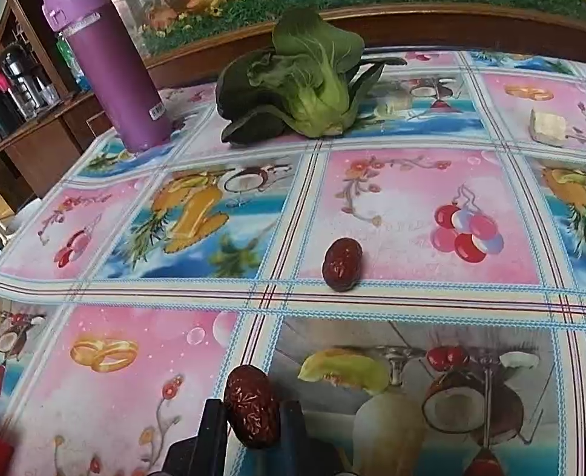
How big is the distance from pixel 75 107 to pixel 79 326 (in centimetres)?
127.5

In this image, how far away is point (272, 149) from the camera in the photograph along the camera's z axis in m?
0.30

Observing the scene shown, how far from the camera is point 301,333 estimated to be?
16.1 cm

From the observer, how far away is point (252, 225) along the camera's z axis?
22.9cm

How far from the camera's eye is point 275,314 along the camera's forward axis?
6.79 inches

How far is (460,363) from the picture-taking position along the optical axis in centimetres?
13.3

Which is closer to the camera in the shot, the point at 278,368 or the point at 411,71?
the point at 278,368

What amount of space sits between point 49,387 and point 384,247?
0.20 m

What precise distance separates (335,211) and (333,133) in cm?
9.3

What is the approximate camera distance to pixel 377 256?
0.19 meters

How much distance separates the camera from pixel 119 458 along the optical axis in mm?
130

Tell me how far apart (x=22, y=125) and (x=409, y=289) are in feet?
5.48

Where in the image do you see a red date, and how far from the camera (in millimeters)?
(252, 407), 111 millimeters

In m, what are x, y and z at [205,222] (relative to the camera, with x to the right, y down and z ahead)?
(-0.058, -0.011, 0.246)

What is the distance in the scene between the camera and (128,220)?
0.28m

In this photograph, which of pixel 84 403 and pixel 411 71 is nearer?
pixel 84 403

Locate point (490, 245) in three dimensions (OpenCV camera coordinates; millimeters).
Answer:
(102, -1, 175)

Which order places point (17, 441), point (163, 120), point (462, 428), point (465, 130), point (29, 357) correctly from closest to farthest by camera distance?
point (462, 428) → point (17, 441) → point (29, 357) → point (465, 130) → point (163, 120)
